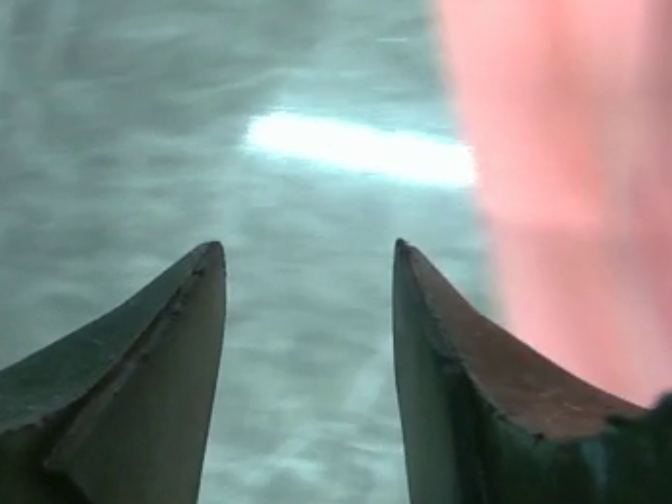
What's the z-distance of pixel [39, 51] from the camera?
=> ~29.7 cm
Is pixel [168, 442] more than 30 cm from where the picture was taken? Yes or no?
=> no
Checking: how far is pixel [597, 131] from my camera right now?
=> ~21.5 cm
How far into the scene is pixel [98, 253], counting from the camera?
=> ~31.7 cm
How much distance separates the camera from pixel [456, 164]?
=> ~23.7 cm
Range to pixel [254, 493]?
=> ~31.9 cm
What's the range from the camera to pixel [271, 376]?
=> ~29.6 cm
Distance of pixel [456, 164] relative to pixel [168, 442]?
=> ~15.0 cm
